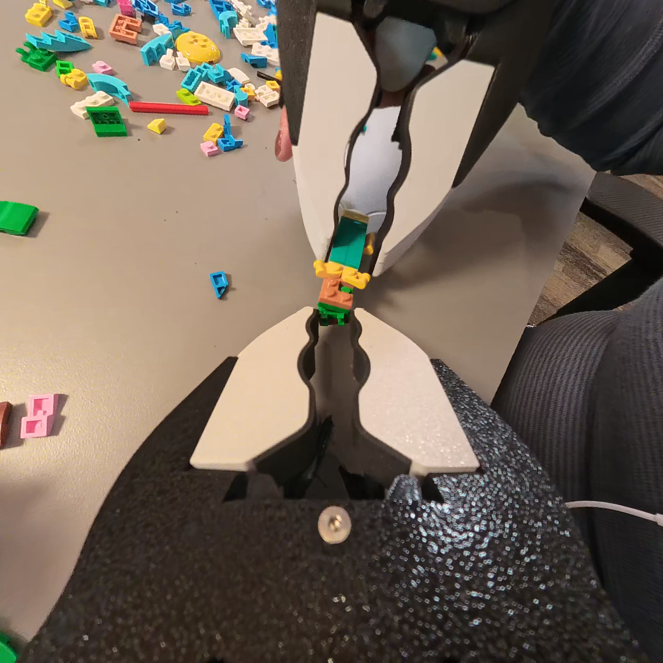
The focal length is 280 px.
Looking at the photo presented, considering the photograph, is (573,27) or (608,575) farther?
(573,27)

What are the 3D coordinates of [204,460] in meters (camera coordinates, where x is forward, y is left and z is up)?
(0.064, 0.029, -0.030)

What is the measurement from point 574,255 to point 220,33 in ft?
5.96

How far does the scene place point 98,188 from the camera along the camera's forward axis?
15.6 cm

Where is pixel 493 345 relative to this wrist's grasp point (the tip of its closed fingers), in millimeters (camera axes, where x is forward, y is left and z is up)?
(44, -109, -18)

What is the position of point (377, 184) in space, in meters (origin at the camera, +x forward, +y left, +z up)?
(0.217, -0.036, 0.115)

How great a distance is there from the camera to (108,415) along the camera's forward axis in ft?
0.39

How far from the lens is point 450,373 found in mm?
89

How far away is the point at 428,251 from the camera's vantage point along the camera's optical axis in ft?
0.67

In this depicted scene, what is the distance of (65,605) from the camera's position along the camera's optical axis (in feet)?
0.14

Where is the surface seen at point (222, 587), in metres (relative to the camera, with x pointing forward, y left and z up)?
(0.042, 0.017, -0.039)

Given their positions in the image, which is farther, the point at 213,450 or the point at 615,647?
the point at 213,450

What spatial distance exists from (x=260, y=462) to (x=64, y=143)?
0.717ft

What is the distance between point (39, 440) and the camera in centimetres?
11.1

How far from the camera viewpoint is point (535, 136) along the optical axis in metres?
0.31

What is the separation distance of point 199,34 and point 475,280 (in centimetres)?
28.4

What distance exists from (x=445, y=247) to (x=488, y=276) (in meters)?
0.04

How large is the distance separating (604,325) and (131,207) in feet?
1.08

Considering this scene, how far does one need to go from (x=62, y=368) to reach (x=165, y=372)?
40mm

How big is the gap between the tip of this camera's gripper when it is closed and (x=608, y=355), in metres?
0.17

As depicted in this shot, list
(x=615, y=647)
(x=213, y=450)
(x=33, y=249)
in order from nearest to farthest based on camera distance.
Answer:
(x=615, y=647) < (x=213, y=450) < (x=33, y=249)

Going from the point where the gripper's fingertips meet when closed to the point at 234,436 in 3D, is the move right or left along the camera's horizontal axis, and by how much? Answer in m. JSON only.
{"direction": "left", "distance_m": 0.024}

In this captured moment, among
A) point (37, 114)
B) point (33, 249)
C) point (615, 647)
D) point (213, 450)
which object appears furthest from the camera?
point (37, 114)

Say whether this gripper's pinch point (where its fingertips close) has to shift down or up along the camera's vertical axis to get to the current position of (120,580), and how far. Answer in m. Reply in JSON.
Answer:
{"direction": "down", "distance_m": 0.048}

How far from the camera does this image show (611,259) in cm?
149.2

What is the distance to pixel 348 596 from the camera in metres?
0.04
